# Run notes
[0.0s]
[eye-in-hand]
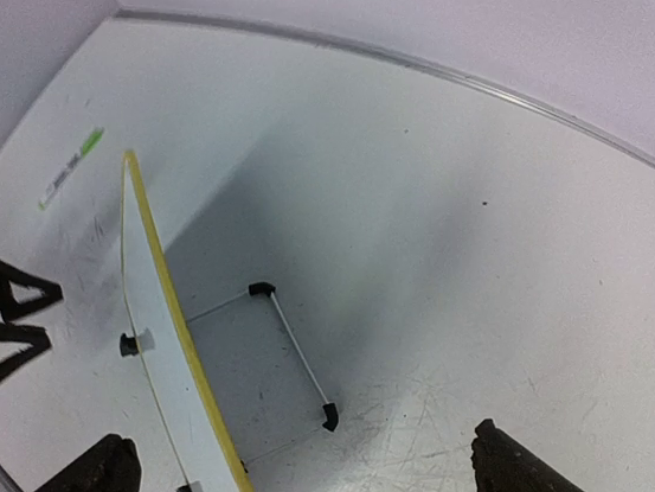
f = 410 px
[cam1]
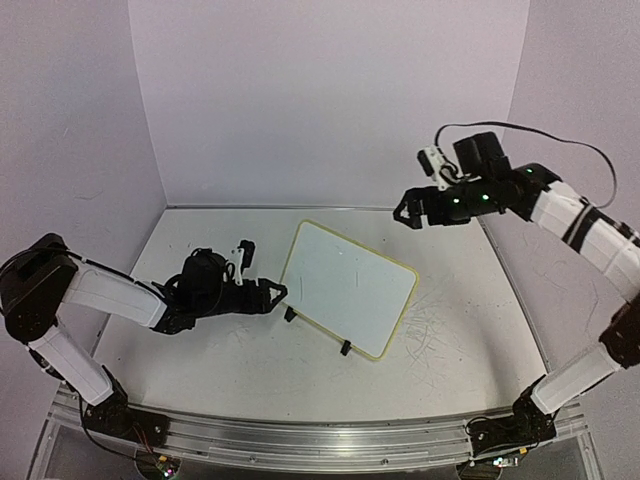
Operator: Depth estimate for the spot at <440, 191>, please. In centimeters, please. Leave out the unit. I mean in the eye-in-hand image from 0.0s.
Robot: 41.8
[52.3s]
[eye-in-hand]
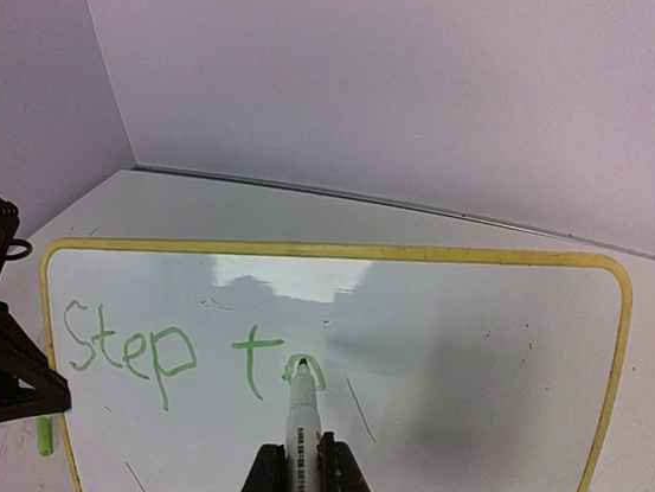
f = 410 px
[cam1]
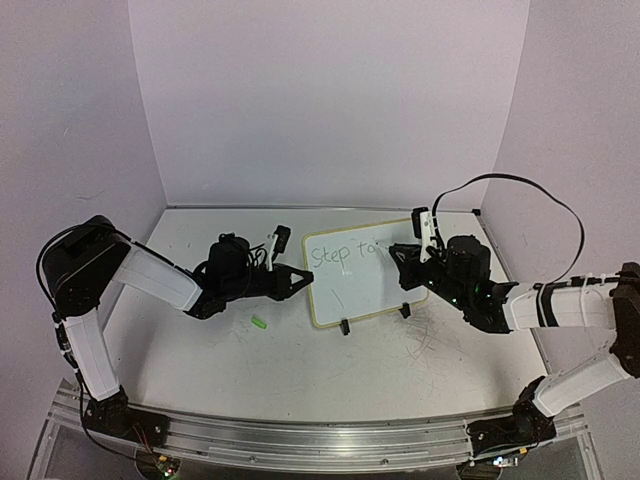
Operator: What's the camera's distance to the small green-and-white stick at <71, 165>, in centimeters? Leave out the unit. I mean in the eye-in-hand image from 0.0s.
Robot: 50.0
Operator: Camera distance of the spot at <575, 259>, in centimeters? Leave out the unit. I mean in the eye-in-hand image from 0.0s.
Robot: 37.3
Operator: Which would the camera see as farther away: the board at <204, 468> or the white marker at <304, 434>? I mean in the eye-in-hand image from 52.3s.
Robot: board
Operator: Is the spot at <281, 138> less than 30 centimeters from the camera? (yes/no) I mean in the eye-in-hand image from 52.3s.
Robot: no
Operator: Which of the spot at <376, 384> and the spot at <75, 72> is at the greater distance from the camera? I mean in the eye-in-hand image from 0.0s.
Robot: spot at <75, 72>
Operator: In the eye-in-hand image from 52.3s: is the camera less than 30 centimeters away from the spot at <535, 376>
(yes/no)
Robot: yes
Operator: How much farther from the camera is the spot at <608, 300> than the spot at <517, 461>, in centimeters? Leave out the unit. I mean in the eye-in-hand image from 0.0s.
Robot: 27.5
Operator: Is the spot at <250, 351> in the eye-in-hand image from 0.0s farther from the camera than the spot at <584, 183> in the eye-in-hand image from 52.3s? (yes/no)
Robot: no
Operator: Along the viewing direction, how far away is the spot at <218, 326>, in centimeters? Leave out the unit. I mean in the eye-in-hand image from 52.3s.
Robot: 17.6
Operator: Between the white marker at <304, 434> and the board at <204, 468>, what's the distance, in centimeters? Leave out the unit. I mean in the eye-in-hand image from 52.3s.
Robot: 13.2
